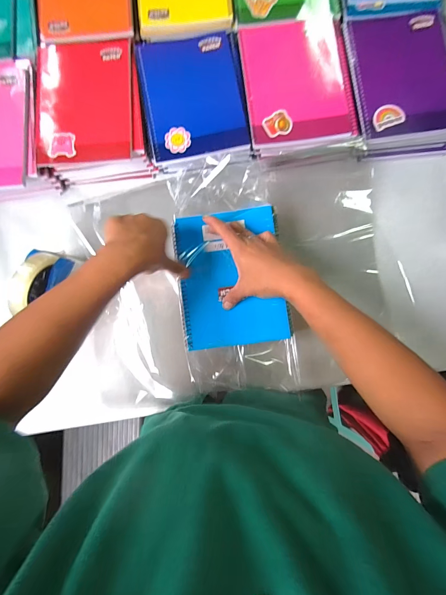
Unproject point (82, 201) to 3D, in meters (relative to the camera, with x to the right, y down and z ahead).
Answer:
(-0.243, -0.166, 0.505)

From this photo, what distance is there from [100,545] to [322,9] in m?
0.699

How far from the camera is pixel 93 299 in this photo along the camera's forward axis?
297 mm

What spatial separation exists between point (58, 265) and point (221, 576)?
404 millimetres

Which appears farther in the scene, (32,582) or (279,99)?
(279,99)

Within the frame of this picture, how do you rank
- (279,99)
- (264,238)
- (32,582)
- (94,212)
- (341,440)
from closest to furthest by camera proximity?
(32,582) → (341,440) → (264,238) → (279,99) → (94,212)

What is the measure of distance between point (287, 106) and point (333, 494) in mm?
489

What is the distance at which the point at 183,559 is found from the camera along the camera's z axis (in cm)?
16.3

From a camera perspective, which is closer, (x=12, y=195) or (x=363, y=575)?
(x=363, y=575)

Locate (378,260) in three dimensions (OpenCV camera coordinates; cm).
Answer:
(25.6, -6.0, 48.0)

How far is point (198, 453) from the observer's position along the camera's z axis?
23.6 cm

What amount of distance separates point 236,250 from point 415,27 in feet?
1.508

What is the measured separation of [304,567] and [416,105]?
0.617 m

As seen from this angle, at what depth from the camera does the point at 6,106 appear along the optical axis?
0.468 meters

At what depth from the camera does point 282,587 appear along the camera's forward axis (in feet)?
0.522

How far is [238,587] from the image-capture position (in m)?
0.158

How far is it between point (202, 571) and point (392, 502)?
0.138 m

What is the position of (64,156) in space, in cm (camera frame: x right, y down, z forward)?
(-24.2, -21.6, 44.7)

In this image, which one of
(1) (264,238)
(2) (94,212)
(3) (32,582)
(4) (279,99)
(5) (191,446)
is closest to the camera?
(3) (32,582)

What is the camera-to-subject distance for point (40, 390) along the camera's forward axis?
291 mm

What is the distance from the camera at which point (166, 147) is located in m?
0.445

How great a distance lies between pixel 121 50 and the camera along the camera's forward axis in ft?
1.522

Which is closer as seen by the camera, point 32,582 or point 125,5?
point 32,582
